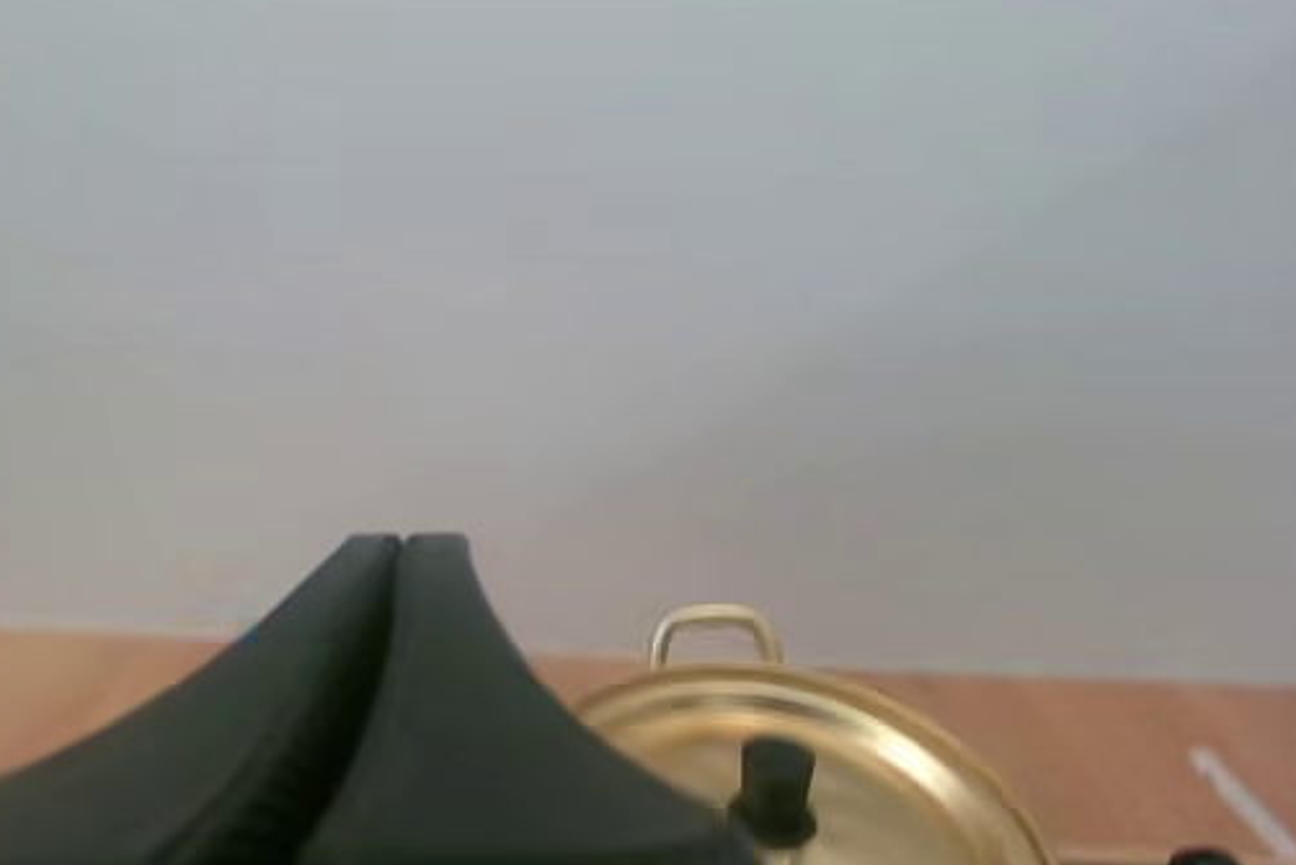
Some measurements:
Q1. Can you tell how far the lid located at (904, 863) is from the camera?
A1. 307 millimetres

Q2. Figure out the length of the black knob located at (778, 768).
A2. 32 millimetres

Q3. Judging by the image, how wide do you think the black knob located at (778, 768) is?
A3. 20 millimetres

